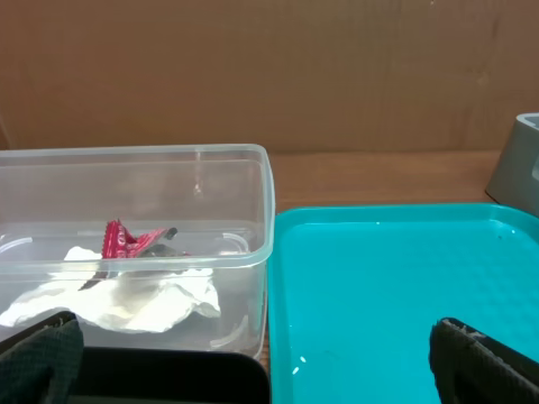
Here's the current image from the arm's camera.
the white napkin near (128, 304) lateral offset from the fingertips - Left: 0.098 metres
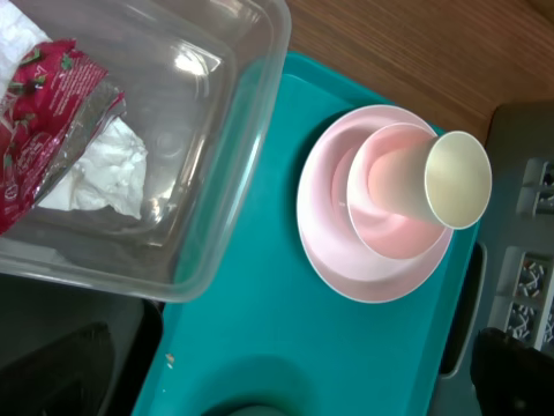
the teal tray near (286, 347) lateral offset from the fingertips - Left: 0.007 metres
